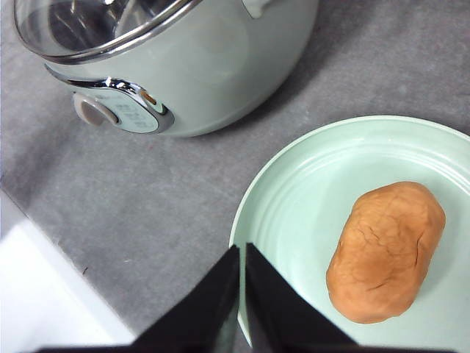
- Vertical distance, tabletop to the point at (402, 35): 0.0 inches
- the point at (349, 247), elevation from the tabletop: 2.2 inches
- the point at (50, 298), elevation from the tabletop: 0.0 inches
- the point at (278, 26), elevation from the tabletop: 3.1 inches
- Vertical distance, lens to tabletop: 10.3 inches
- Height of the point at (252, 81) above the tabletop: 2.2 inches
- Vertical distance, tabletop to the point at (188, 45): 4.6 inches
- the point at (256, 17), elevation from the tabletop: 4.0 inches
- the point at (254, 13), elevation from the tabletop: 4.1 inches
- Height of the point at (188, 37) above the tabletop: 4.7 inches
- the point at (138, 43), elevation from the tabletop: 5.3 inches
